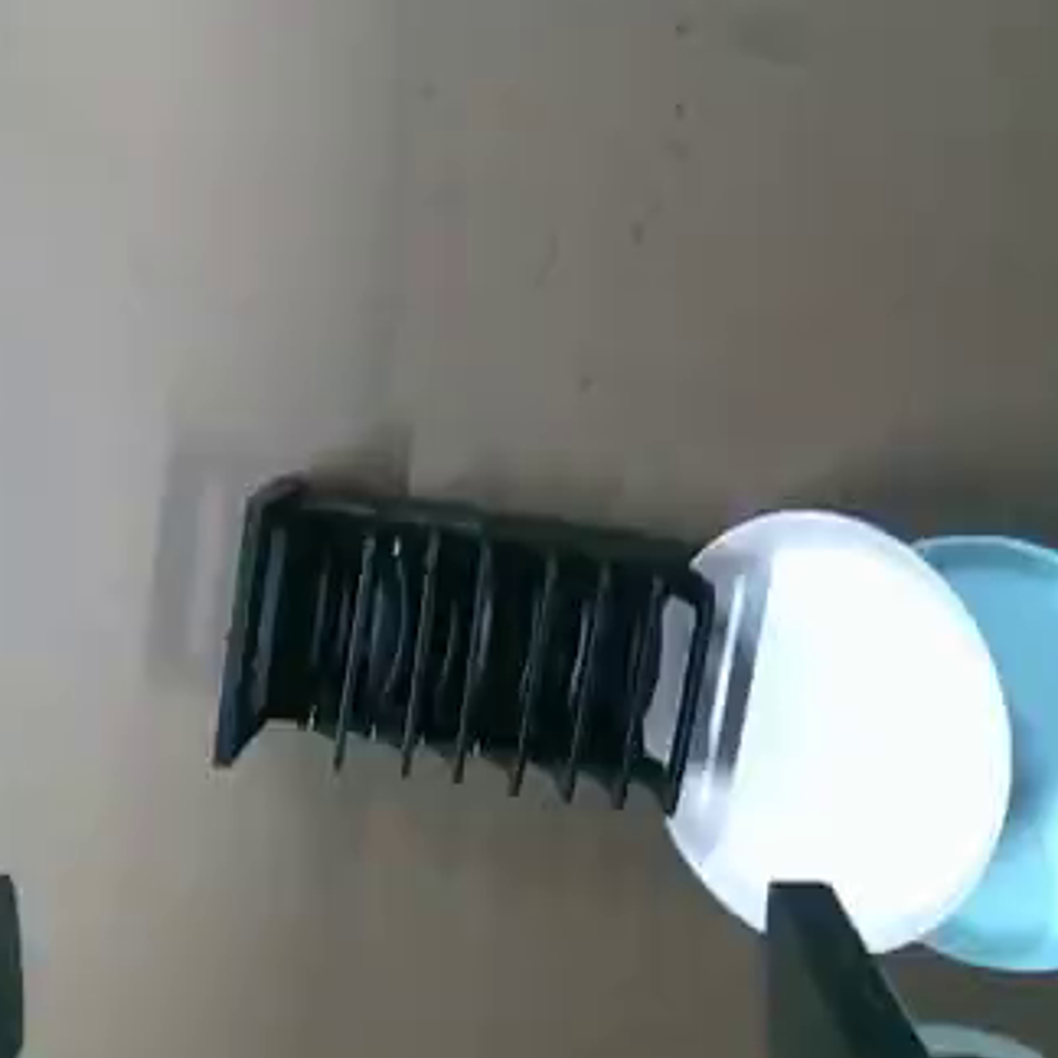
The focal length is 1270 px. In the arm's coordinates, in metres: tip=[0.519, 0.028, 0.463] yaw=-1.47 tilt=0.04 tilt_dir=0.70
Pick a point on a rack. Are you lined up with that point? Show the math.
Rack: at (458, 644)
Where the gripper would land: (478, 482)
Error right in the image ~ -0.009 m
Error up in the image ~ -0.072 m
Image right, in the arm's axes = (cos(yaw), sin(yaw)) = (cos(-1.47), sin(-1.47)) = (0.101, -0.995)
Image up, in the arm's axes = (-sin(yaw), cos(yaw)) = (0.995, 0.101)
Move = error right * image right + error up * image up = -0.009 * (0.101, -0.995) + (-0.072) * (0.995, 0.101) = (-0.073, 0.002) m
Target = tip + move = (0.519, 0.028) + (-0.073, 0.002) = (0.446, 0.030) m
Length of the move = sqrt((-0.073)**2 + 0.002**2) = 0.073 m
Lined up (within 0.02 m)? 0.073 >= 0.02, so no
